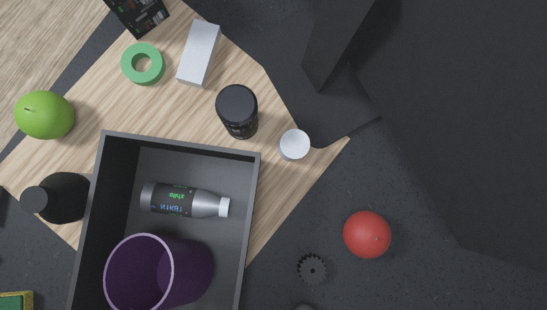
The 3D distance between the bottle at x=182, y=201 and the gear at x=311, y=268 comes to 0.23 meters.
Relative to the camera, the cylinder at x=293, y=145 sits at a depth of 0.47 meters.
The depth of the gear at x=311, y=268 is 0.51 meters.
The spot at pixel x=142, y=247 appears at a camera distance of 0.43 meters.
A string stretched from the spot at pixel x=151, y=292 to the cylinder at x=293, y=145 would measure 0.29 meters.
